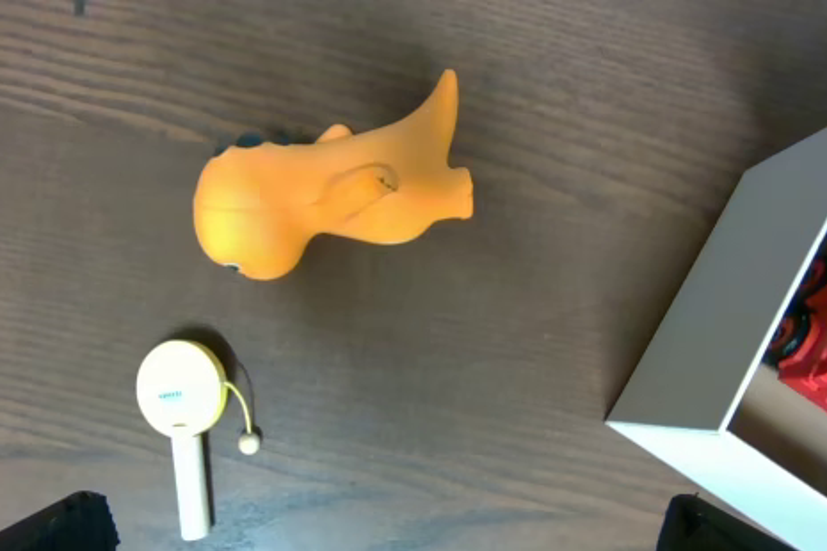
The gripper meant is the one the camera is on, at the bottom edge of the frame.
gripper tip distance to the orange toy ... 0.19 m.
